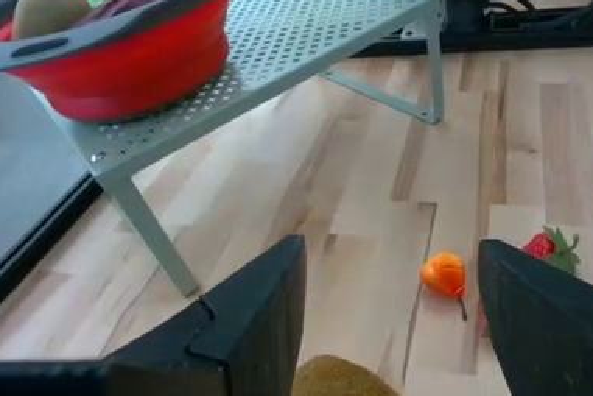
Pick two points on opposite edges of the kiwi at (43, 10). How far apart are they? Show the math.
Physical size ~ 5.2 cm
Opposite edges: (14, 10), (91, 10)
Apparent size = 91 - 14 = 77 px
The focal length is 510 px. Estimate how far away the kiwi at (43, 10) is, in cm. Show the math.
Distance = focal length * physical size / apparent size = 510 * 5.2 / 77 = 34.4 cm
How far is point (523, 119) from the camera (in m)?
0.507
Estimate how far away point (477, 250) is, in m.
0.387
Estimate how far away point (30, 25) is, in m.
0.343
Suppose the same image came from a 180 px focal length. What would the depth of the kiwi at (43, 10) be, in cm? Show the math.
Distance = focal length * physical size / apparent size = 180 * 5.2 / 77 = 12.2 cm
